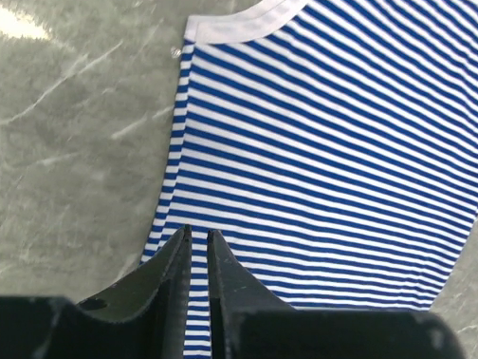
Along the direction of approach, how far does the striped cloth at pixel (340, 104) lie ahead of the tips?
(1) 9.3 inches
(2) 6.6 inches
2

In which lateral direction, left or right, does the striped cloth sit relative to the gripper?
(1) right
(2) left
1

